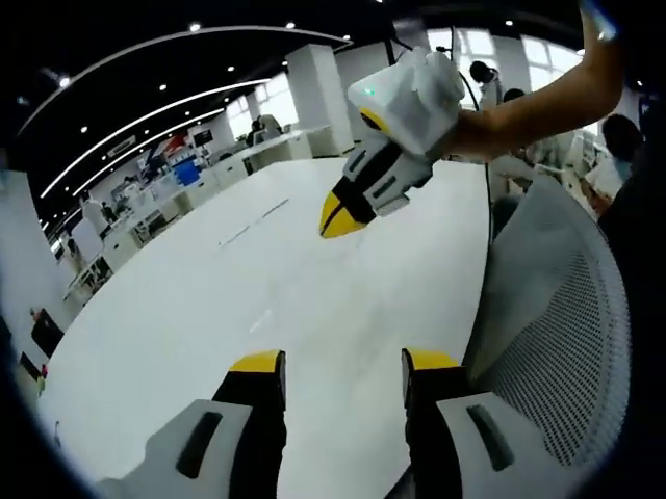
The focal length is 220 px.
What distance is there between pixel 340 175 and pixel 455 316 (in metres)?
0.66

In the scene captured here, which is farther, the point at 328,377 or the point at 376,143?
the point at 328,377

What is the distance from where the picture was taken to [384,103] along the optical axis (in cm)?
11.6

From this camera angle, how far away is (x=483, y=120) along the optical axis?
14.2 centimetres

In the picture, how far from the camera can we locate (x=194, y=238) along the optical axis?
64.4 centimetres

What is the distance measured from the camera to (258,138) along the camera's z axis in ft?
11.54

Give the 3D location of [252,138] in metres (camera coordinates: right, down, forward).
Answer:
(-1.651, -2.124, 3.560)

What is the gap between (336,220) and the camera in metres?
0.23

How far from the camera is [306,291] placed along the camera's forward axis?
13.53 inches

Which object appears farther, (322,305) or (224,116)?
(224,116)

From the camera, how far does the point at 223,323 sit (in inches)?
12.47

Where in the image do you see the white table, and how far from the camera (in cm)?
(187, 312), 35.4 cm

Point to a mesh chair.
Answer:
(567, 312)

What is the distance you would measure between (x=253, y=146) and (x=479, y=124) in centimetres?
385.3

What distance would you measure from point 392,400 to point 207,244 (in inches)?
24.26

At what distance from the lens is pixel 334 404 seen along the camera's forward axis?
0.638ft

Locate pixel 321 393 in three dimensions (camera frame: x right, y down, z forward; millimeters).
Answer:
(-21, 159, 208)

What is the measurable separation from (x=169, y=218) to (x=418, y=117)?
4.23 meters

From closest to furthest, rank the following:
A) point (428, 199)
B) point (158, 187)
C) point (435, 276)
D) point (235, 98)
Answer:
point (435, 276) < point (428, 199) < point (158, 187) < point (235, 98)
